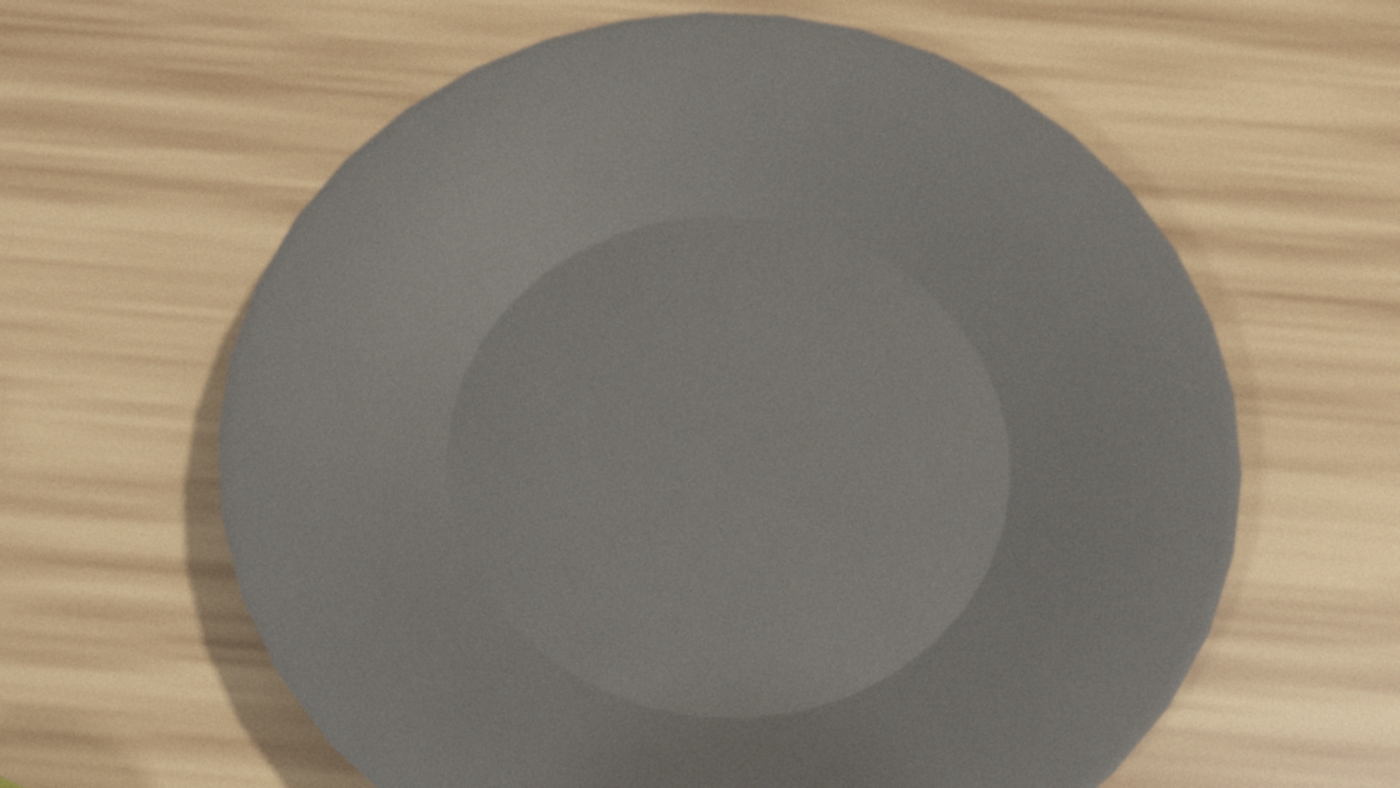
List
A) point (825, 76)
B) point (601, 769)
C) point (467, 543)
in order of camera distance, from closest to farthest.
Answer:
point (601, 769) → point (467, 543) → point (825, 76)

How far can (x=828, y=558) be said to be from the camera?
448 millimetres

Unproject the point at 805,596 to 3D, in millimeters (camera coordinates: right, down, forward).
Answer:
(21, 41, 444)

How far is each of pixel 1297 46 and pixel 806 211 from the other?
5.03 inches

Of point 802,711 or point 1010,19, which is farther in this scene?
point 1010,19

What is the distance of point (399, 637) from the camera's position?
1.408 feet

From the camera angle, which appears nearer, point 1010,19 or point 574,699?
point 574,699

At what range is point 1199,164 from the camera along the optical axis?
0.50 metres

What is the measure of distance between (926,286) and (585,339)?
7.5 cm

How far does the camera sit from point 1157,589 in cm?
43.3

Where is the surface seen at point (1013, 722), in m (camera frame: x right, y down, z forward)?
(0.060, 0.063, 0.422)

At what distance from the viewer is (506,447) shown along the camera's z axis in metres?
0.46

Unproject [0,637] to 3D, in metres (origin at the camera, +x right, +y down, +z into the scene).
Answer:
(-0.139, 0.049, 0.440)

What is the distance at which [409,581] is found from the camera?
43.8 centimetres

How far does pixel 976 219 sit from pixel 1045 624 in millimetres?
95

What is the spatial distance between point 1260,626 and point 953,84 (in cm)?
13.5

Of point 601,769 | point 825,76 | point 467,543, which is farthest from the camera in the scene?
point 825,76

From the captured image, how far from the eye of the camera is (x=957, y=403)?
1.529 feet

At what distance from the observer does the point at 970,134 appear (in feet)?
1.59

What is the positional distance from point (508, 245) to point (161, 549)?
0.320ft

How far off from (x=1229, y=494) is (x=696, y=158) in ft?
0.45

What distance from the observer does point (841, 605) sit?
443mm
